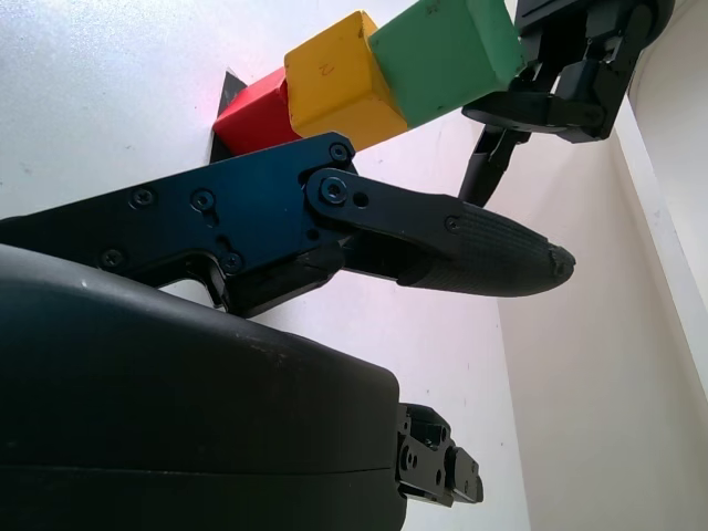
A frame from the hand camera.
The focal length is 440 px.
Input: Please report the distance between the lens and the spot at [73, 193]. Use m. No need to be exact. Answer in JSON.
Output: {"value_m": 0.17}
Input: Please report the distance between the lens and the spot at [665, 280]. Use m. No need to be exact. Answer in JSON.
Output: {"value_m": 0.46}
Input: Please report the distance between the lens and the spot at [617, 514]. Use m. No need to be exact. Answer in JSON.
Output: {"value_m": 0.51}
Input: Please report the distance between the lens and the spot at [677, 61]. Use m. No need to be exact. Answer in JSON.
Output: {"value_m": 0.78}
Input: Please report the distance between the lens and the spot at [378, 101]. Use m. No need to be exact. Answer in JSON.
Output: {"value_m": 0.19}
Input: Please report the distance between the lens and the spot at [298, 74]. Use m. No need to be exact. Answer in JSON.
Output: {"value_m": 0.21}
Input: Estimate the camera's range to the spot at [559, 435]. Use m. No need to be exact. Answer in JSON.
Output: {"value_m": 0.57}
